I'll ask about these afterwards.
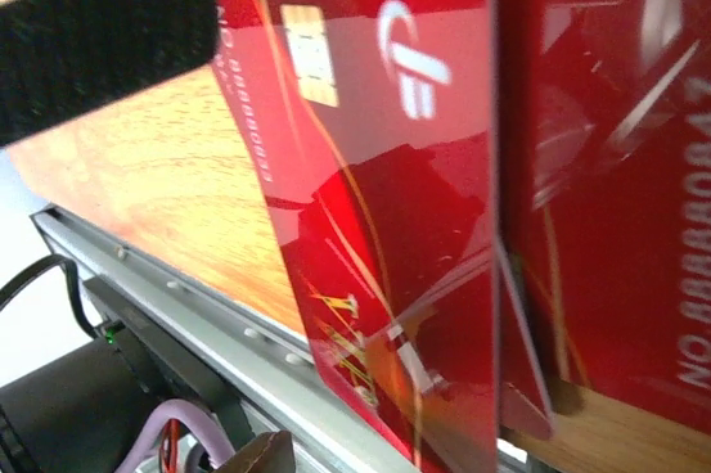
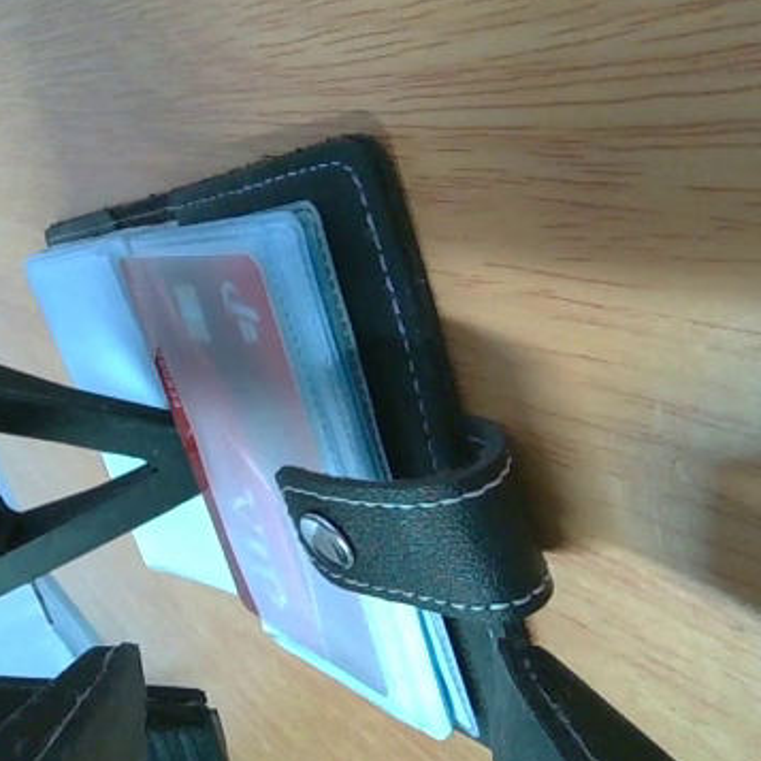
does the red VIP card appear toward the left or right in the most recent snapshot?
Left.
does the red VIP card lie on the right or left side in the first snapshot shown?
Right.
